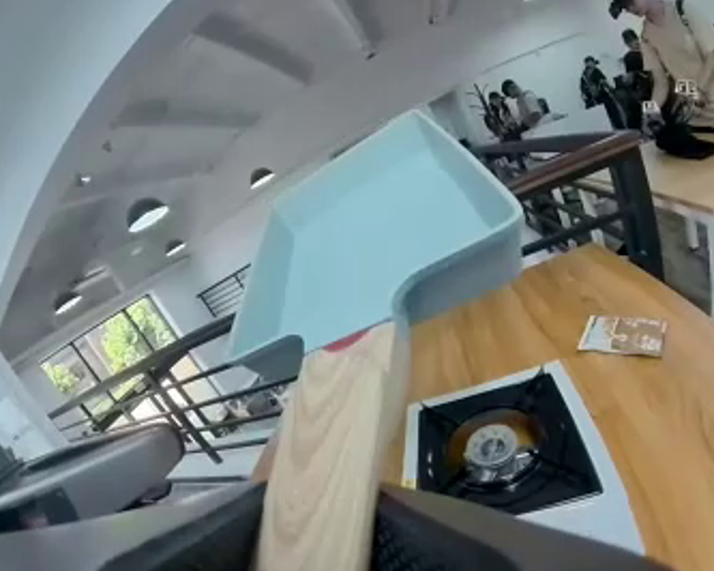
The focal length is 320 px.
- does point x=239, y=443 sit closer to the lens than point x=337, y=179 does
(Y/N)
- N
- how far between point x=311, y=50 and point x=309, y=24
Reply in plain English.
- Measured point to point, point x=311, y=50 and point x=309, y=24 are 0.74 m apart.
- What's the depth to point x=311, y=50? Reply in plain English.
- From the look of it, point x=311, y=50 is 4.60 m from the camera.
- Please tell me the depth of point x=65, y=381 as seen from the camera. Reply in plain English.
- The photo places point x=65, y=381 at a depth of 4.18 m.
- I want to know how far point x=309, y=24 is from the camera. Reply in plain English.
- Point x=309, y=24 is at a depth of 3.88 m.
